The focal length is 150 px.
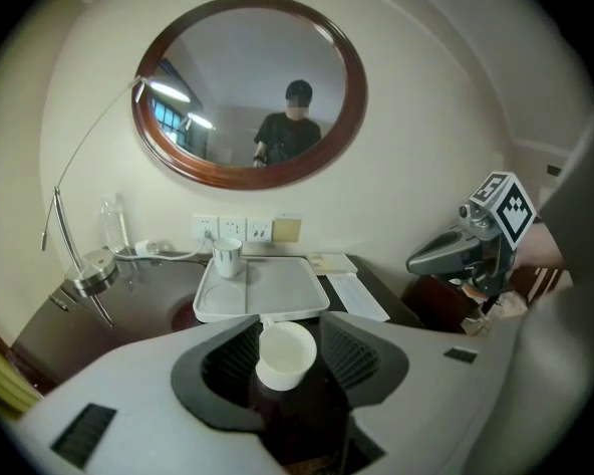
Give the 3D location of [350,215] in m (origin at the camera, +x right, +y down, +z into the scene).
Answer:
(0.221, -0.091, 0.603)

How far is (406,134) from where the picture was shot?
51.1 cm

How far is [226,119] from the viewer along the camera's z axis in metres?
0.357

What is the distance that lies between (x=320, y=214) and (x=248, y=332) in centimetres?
51.7

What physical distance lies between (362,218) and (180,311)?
27.52 inches

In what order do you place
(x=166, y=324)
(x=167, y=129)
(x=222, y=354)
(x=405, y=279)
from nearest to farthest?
(x=222, y=354)
(x=166, y=324)
(x=167, y=129)
(x=405, y=279)

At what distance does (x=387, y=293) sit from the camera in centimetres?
45.6

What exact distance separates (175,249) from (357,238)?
75.9 cm

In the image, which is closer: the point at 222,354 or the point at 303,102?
the point at 222,354

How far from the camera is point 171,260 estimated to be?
0.416 metres

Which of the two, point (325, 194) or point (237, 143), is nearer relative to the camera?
point (237, 143)

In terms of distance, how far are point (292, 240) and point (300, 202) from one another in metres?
0.150

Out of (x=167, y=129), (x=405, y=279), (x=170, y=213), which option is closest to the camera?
(x=167, y=129)

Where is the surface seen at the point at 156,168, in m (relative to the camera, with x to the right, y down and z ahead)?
(-0.459, -0.230, 0.356)

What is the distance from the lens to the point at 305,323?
0.321 meters

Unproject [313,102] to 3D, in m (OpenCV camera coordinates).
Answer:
(0.059, -0.440, 0.399)

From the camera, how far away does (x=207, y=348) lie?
60 millimetres

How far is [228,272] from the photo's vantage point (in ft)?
1.211

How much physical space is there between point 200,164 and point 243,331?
0.482 metres

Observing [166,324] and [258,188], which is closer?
[166,324]

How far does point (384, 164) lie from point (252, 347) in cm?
71.6

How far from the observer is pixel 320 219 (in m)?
0.578

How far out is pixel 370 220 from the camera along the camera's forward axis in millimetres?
637
